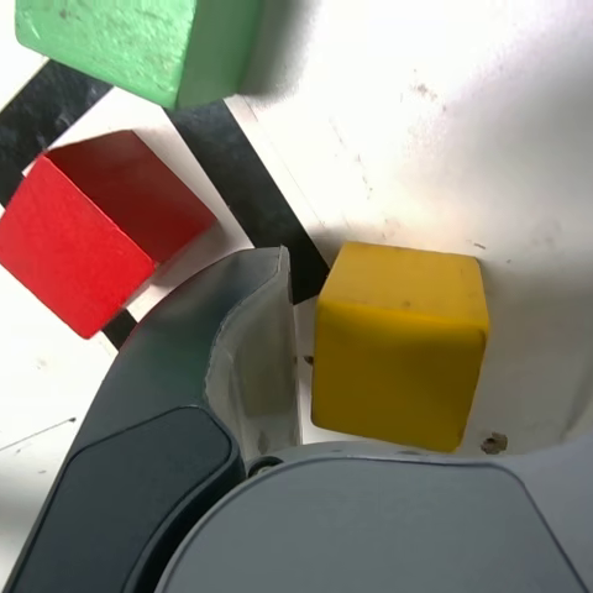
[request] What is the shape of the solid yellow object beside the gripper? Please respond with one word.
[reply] Cube
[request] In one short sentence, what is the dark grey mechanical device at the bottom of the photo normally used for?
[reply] It is normally used for grasping and holding objects.
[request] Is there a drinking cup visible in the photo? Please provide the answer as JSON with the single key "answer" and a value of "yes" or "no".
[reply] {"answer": "no"}
[request] How wide does the hand have to open to take the yellow cube located at (399, 347)? Answer in millimetres. Just the number.
[reply] 39
